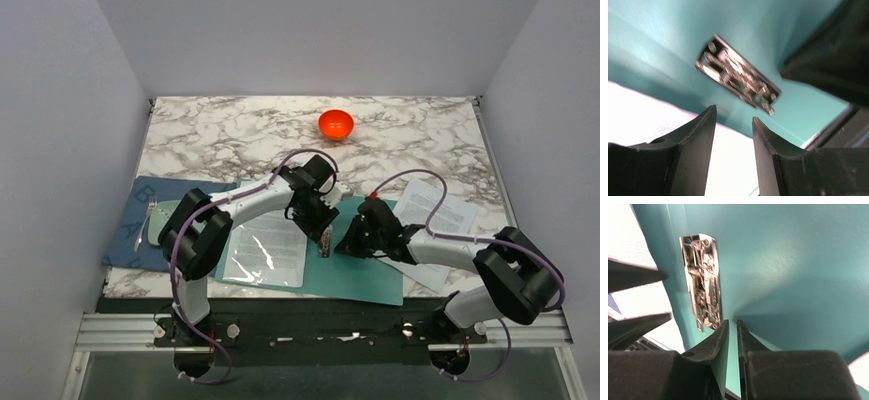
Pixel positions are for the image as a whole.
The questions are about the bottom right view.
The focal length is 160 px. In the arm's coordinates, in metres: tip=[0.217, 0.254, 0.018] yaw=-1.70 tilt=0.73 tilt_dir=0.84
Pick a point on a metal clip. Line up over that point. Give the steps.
Metal clip: pixel (702, 281)
Going straight down, the gripper lands at: (735, 322)
Gap right in the picture: about -0.034 m
Gap up in the picture: about 0.035 m
Picture right, in the arm's axes = (cos(yaw), sin(yaw)) = (cos(-1.70), sin(-1.70)) = (-0.129, -0.992)
Picture up, in the arm's axes = (-sin(yaw), cos(yaw)) = (0.992, -0.129)
Move = gap right * picture right + gap up * picture up = -0.034 * (-0.129, -0.992) + 0.035 * (0.992, -0.129) = (0.039, 0.029) m
Goal = tip + move = (0.217, 0.254) + (0.039, 0.029) = (0.256, 0.283) m
Distance to move = sqrt(0.039^2 + 0.029^2) = 0.049 m
Lined up to begin with (within 0.02 m)? 0.049 >= 0.02, so no
